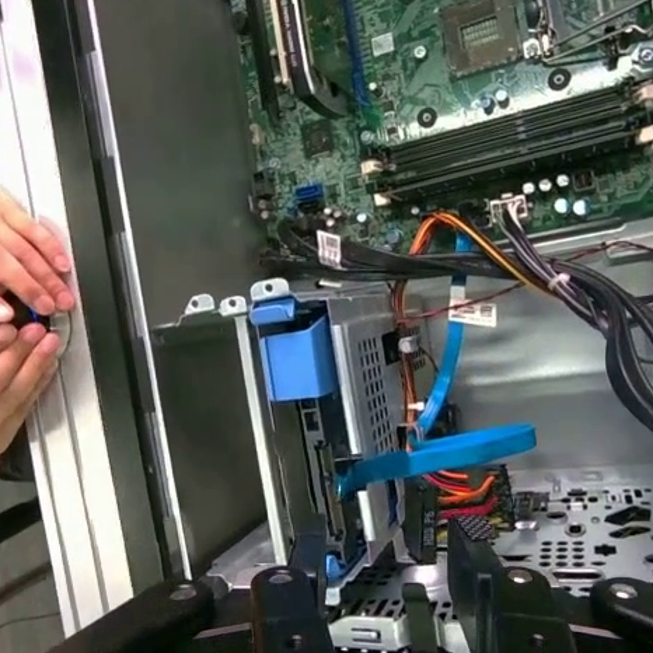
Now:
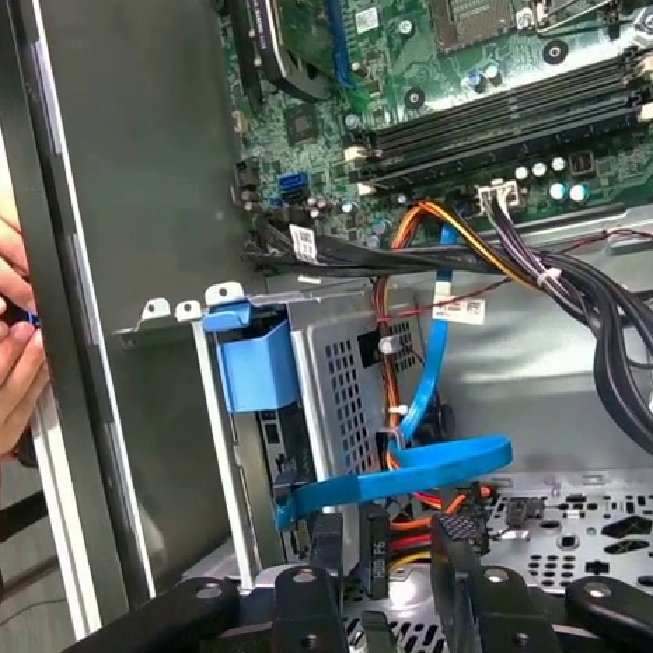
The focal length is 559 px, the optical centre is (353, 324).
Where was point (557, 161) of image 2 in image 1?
[561, 178]
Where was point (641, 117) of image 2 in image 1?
[639, 139]
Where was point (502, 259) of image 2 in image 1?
[516, 265]
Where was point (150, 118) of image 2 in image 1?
[182, 127]
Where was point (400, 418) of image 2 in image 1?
[417, 414]
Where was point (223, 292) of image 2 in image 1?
[269, 287]
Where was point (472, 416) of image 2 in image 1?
[479, 417]
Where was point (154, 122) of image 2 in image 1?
[185, 131]
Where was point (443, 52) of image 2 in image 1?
[455, 76]
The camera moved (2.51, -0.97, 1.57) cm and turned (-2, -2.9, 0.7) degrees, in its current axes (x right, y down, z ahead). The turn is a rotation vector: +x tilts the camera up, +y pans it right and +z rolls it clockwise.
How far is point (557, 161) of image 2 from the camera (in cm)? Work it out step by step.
Match in image 1: (561, 178)
Lens distortion: small
Corrected for the turn = (561, 178) rotated by (2, 2.9, -0.7) degrees = (594, 151)
Disparity in x = 594 − 557 = 37 px
Pixels from centre = 594 − 353 = 241 px
Depth = (focal length × move right − pixels from centre × move ahead) / disparity = (559 × 2.51 − 241 × 1.57) / 37 = (1403.09 − 378.37) / 37 = 1024.72 / 37 = 27.7 cm
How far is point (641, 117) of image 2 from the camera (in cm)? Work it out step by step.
Match in image 1: (639, 139)
Lens distortion: small
Corrected for the turn = (639, 139) rotated by (2, 2.9, -0.7) degrees = (677, 108)
Disparity in x = 677 − 641 = 36 px
Pixels from centre = 677 − 353 = 324 px
Depth = (focal length × move right − pixels from centre × move ahead) / disparity = (559 × 2.51 − 324 × 1.57) / 36 = (1403.09 − 508.68) / 36 = 894.41 / 36 = 24.8 cm
